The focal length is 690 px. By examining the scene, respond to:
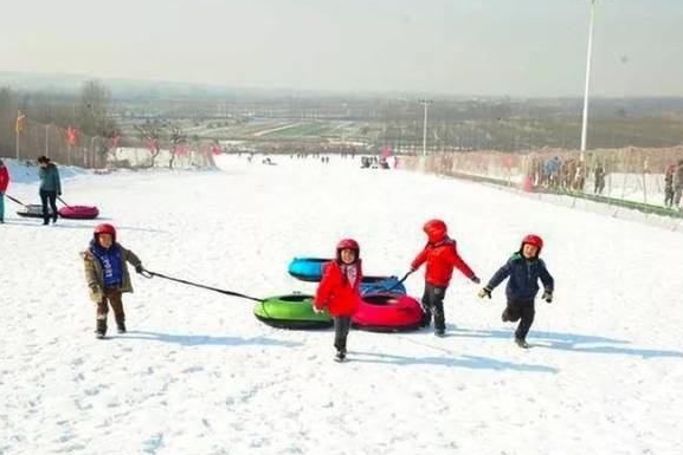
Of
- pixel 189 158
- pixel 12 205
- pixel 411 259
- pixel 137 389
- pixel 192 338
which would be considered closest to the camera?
pixel 137 389

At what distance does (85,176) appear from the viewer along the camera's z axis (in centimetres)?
4626

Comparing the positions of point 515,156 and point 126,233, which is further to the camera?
point 515,156

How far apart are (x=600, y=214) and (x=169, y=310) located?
80.4 ft

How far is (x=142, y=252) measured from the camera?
16.9 m

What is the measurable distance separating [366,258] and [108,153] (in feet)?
173

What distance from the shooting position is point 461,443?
648 cm

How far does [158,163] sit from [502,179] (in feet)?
133

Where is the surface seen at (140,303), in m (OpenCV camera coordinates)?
(-3.38, 1.27, 11.59)

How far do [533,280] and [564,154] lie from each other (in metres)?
36.0

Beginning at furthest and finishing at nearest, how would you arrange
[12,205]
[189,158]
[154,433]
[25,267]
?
[189,158]
[12,205]
[25,267]
[154,433]

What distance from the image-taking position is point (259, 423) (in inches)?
266

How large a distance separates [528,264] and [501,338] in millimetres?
1581

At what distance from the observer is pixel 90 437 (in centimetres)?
625

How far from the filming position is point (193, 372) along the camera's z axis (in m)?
8.18

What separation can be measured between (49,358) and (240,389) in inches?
101

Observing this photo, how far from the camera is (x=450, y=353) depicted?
933 centimetres

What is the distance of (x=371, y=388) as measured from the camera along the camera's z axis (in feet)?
25.8

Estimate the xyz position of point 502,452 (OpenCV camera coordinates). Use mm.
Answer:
(1477, 2063, 6349)

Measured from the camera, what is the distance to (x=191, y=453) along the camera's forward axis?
605 centimetres

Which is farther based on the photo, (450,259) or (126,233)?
(126,233)

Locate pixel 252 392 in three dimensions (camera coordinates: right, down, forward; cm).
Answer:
(-98, 183, 762)
